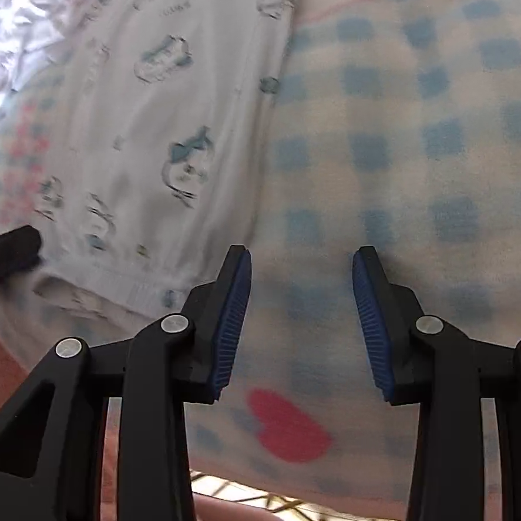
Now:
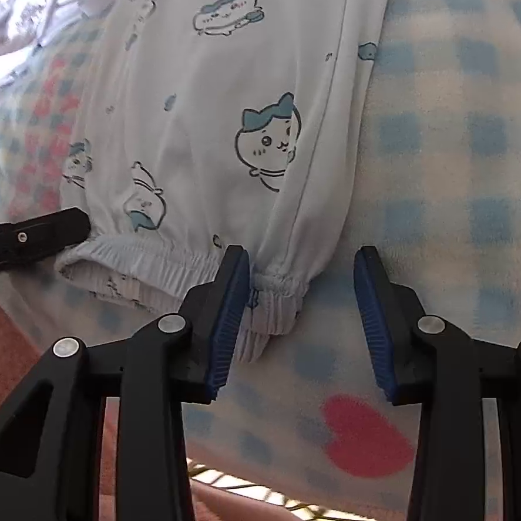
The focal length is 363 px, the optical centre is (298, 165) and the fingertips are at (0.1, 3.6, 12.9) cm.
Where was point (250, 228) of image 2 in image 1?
[169, 243]
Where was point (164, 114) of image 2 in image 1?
[113, 151]
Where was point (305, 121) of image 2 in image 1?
[216, 150]
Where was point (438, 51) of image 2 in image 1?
[326, 80]
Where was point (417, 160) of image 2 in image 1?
[306, 177]
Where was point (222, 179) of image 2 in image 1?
[151, 203]
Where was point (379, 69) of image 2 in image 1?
[279, 100]
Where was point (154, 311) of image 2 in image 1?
[111, 321]
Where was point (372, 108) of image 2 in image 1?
[271, 134]
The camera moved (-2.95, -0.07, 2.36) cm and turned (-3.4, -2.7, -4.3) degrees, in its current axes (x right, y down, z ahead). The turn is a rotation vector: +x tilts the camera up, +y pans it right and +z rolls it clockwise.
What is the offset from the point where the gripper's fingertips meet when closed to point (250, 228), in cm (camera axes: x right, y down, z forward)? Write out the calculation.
Match in image 1: (169, 243)
Lens distortion: too large to triangulate
Depth ≈ 13.1 cm
Right of the camera = (x - centre x) · depth / focal length = (250 - 298) · 13.1 / 363 = -1.7 cm
Down from the camera = (y - centre y) · depth / focal length = (228 - 165) · 13.1 / 363 = 2.3 cm
From the fingertips = (right, down, depth) - fingertips = (-1.7, 2.3, 13.1) - (0.1, 3.6, 12.9) = (-1.8, -1.3, 0.2) cm
Between the fingers? maybe
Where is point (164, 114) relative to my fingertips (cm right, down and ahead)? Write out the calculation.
Match in image 1: (113, 151)
Lens distortion: too large to triangulate
Depth ≈ 16.2 cm
Right of the camera ≈ -6.3 cm
Down from the camera ≈ -2.4 cm
From the fingertips = (right, down, depth) - fingertips = (-6.3, -2.4, 16.2) - (0.1, 3.6, 12.9) = (-6.4, -6.0, 3.3) cm
Between the fingers? no
